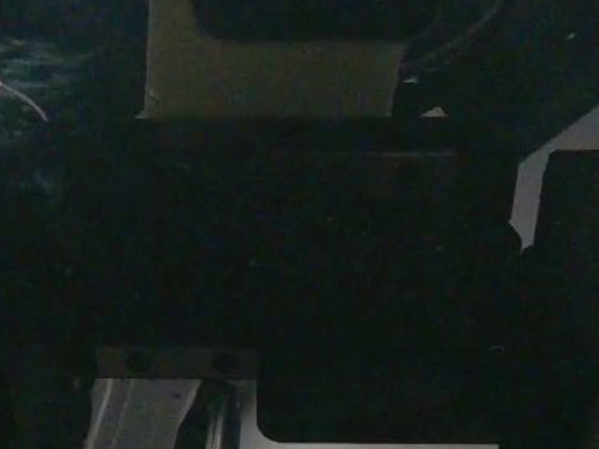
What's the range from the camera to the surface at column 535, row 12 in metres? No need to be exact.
Depth: 0.07m.
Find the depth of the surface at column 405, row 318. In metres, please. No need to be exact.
Estimated at 0.08m.
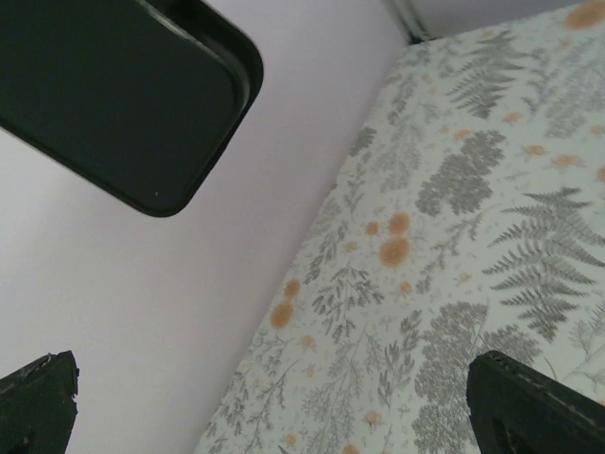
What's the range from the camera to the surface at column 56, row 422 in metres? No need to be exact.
Depth: 0.08m.
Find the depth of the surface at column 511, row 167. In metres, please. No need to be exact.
Estimated at 0.48m.
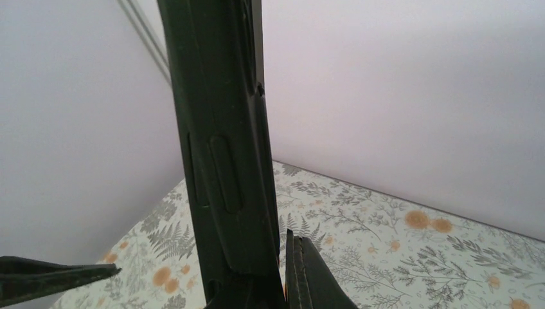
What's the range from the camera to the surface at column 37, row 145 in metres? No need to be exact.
Depth: 0.59m.
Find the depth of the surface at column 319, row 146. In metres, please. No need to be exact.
Estimated at 0.60m.
